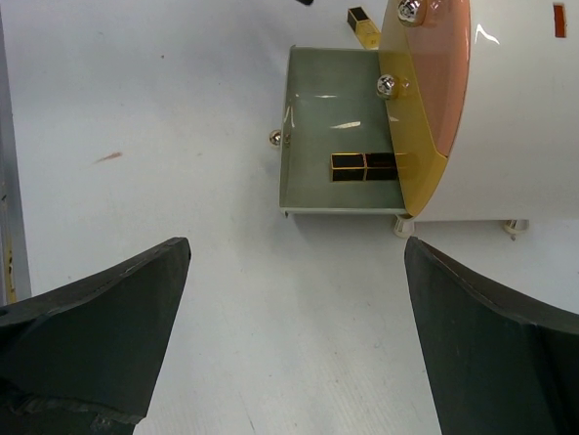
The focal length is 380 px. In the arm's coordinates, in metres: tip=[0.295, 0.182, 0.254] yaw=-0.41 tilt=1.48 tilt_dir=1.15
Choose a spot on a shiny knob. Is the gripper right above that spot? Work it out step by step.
Shiny knob: pixel (413, 7)
Going straight down, the gripper lands at: (293, 368)
Offset right in the picture ≈ 0.079 m
Offset up in the picture ≈ 0.202 m
Picture right, in the arm's axes = (cos(yaw), sin(yaw)) = (cos(-0.41), sin(-0.41)) = (0.917, -0.399)
Picture up, in the arm's axes = (-sin(yaw), cos(yaw)) = (0.399, 0.917)
Move = offset right * picture right + offset up * picture up = 0.079 * (0.917, -0.399) + 0.202 * (0.399, 0.917) = (0.153, 0.154) m
New position = tip + move = (0.295, 0.182) + (0.153, 0.154) = (0.448, 0.336) m
Distance to move = sqrt(0.153^2 + 0.154^2) = 0.217 m
Lined up (within 0.02 m)? 0.217 >= 0.02, so no
